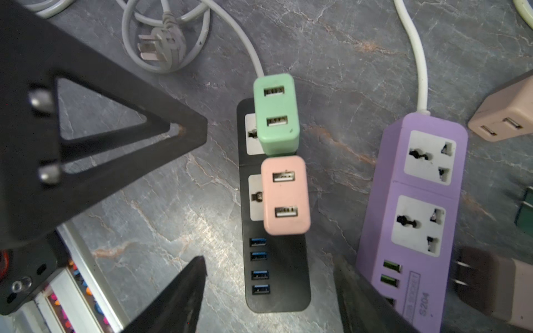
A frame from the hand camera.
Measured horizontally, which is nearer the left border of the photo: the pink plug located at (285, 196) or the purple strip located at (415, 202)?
The pink plug.
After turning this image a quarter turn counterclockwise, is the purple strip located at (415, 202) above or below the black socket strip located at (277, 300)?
Above.
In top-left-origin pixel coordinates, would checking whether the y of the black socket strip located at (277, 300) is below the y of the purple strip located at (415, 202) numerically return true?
No.
